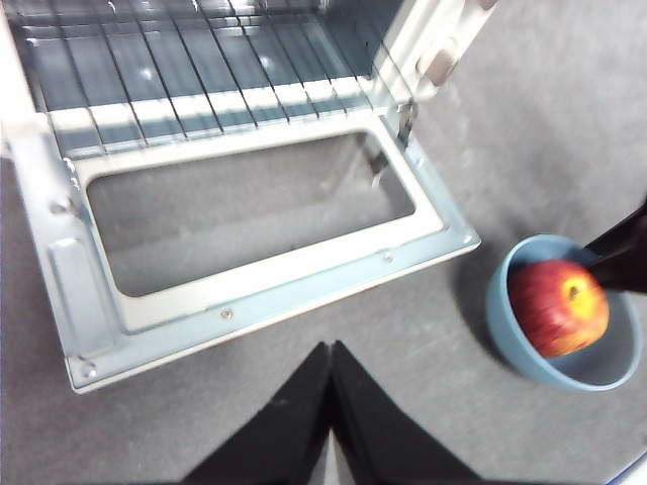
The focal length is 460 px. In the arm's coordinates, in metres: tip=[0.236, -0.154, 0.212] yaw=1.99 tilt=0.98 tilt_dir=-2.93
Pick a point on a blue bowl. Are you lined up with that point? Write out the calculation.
Blue bowl: pixel (598, 368)
Spot straight below the gripper: (241, 467)
Gap right in the picture: about 0.258 m
Gap up in the picture: about 0.071 m
Picture right, in the arm's axes = (cos(yaw), sin(yaw)) = (cos(1.99), sin(1.99)) = (-0.407, 0.913)
Picture up, in the arm's axes = (-sin(yaw), cos(yaw)) = (-0.913, -0.407)
Move = gap right * picture right + gap up * picture up = 0.258 * (-0.407, 0.913) + 0.071 * (-0.913, -0.407) = (-0.170, 0.207) m
Goal = tip + move = (0.236, -0.154) + (-0.170, 0.207) = (0.066, 0.053) m
Length of the move = sqrt((-0.170)^2 + 0.207^2) = 0.268 m
Lined up (within 0.02 m)? 0.268 >= 0.02, so no
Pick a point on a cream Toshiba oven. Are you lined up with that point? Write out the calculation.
Cream Toshiba oven: pixel (223, 169)
Spot straight below the gripper: (241, 467)
Gap right in the picture: about -0.039 m
Gap up in the picture: about 0.218 m
Picture right, in the arm's axes = (cos(yaw), sin(yaw)) = (cos(1.99), sin(1.99)) = (-0.407, 0.913)
Picture up, in the arm's axes = (-sin(yaw), cos(yaw)) = (-0.913, -0.407)
Move = gap right * picture right + gap up * picture up = -0.039 * (-0.407, 0.913) + 0.218 * (-0.913, -0.407) = (-0.183, -0.124) m
Goal = tip + move = (0.236, -0.154) + (-0.183, -0.124) = (0.053, -0.278) m
Length of the move = sqrt((-0.183)^2 + (-0.124)^2) = 0.221 m
Lined up (within 0.02 m)? 0.221 >= 0.02, so no
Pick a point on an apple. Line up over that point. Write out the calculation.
Apple: pixel (558, 300)
Spot straight below the gripper: (241, 467)
Gap right in the picture: about 0.213 m
Gap up in the picture: about 0.109 m
Picture right, in the arm's axes = (cos(yaw), sin(yaw)) = (cos(1.99), sin(1.99)) = (-0.407, 0.913)
Picture up, in the arm's axes = (-sin(yaw), cos(yaw)) = (-0.913, -0.407)
Move = gap right * picture right + gap up * picture up = 0.213 * (-0.407, 0.913) + 0.109 * (-0.913, -0.407) = (-0.186, 0.150) m
Goal = tip + move = (0.236, -0.154) + (-0.186, 0.150) = (0.050, -0.004) m
Length of the move = sqrt((-0.186)^2 + 0.150^2) = 0.239 m
Lined up before the move (within 0.02 m)? 0.239 >= 0.02, so no
